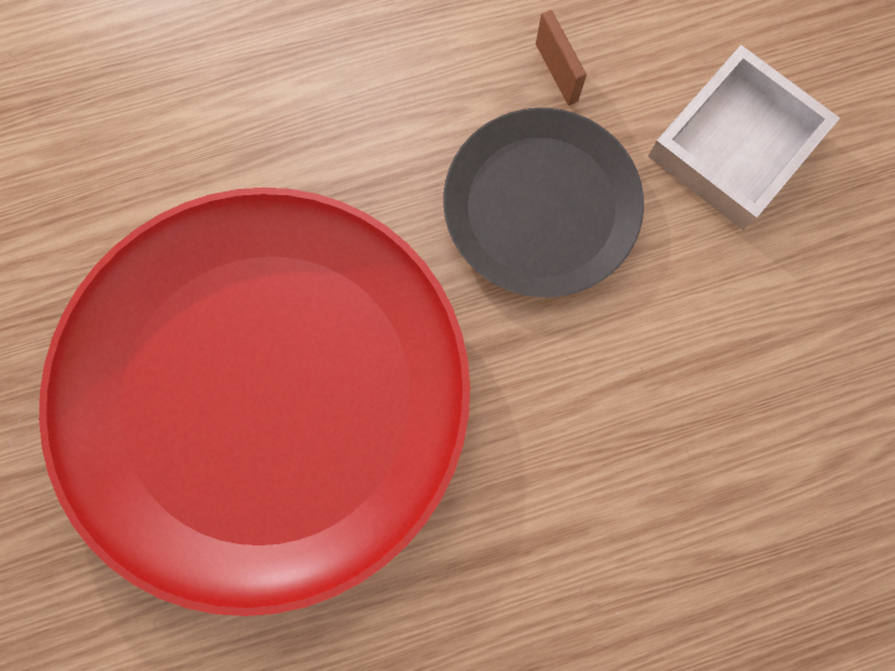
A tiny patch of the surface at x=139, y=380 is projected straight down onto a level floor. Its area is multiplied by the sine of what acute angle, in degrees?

90 deg.

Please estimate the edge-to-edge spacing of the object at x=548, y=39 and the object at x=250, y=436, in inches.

6.3 inches.

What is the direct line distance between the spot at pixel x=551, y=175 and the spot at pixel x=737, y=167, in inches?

5.1 inches.

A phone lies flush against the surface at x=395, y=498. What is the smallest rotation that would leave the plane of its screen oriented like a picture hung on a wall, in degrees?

60 deg.

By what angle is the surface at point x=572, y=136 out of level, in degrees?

36 deg.

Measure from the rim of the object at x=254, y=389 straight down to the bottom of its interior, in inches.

1.1 inches.

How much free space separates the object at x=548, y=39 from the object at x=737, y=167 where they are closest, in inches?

2.5 inches.

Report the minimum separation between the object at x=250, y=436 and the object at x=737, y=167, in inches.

7.1 inches.

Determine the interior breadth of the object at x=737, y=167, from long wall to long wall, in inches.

2.8 inches.

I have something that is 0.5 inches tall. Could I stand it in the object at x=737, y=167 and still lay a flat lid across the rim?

Yes.

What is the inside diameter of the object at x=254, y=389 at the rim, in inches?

10.3 inches.

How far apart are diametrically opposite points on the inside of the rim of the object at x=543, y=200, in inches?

5.3 inches.

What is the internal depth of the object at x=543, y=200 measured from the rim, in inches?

0.5 inches.

